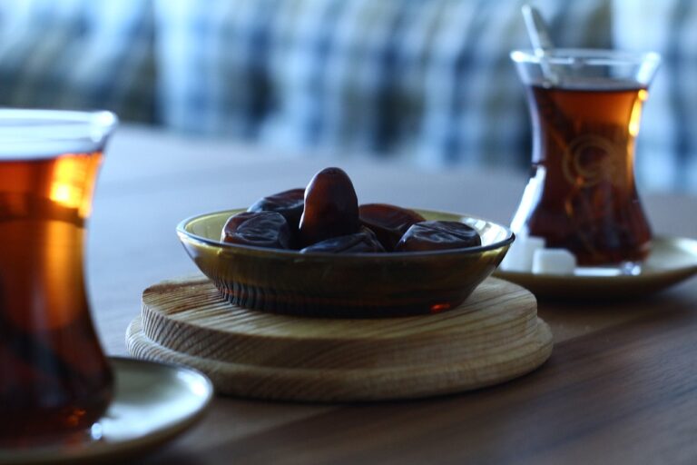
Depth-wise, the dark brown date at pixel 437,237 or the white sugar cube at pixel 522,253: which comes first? dark brown date
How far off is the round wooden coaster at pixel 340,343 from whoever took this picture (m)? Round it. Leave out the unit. 0.58
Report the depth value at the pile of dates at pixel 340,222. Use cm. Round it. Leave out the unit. 61
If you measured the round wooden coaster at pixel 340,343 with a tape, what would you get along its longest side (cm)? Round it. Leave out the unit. 15
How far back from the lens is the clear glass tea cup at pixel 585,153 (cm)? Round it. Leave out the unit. 74
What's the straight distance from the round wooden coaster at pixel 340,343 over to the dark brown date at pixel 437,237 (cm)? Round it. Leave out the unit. 6
